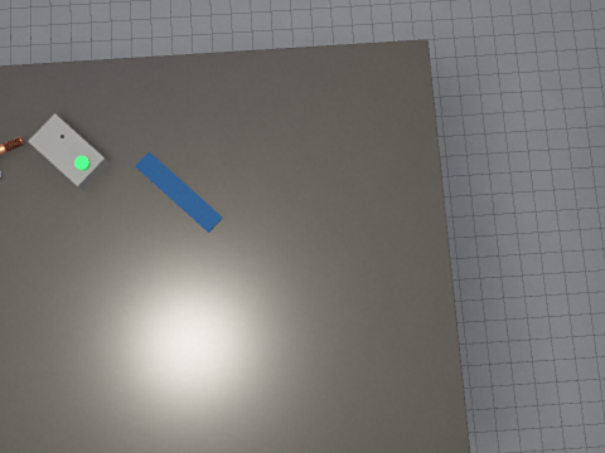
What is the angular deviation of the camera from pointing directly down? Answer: 9 degrees
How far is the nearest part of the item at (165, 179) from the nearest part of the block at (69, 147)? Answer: 4.2 cm
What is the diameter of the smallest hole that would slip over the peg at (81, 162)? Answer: 2.2 cm
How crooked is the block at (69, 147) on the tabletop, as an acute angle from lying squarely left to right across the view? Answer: 41 degrees
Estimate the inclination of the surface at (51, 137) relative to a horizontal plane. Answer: 0 degrees
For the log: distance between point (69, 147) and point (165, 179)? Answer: 15.8 cm
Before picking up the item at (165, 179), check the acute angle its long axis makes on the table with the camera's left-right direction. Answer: 42 degrees
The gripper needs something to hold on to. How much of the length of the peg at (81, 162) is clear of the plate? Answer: 1.0 cm
